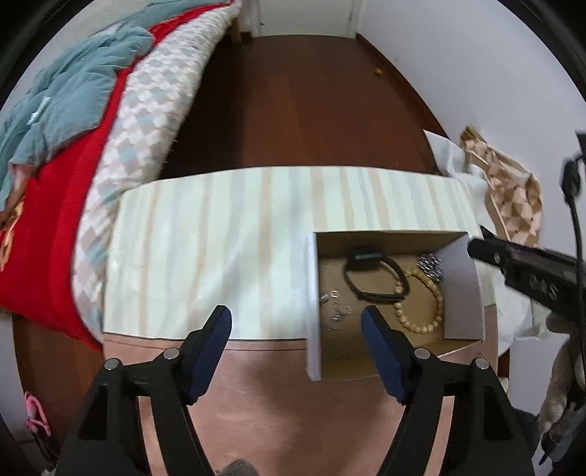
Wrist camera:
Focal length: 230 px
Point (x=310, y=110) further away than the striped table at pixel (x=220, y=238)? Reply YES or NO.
YES.

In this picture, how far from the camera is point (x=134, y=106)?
30.5 centimeters.

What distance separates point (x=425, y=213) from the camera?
27.3 centimeters.

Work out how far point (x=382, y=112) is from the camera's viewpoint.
96.3 centimeters.

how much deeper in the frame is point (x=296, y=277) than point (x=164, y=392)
19.0 centimeters.

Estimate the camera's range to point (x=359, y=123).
92.1 centimeters.

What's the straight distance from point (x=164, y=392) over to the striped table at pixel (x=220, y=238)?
21.3 centimeters.

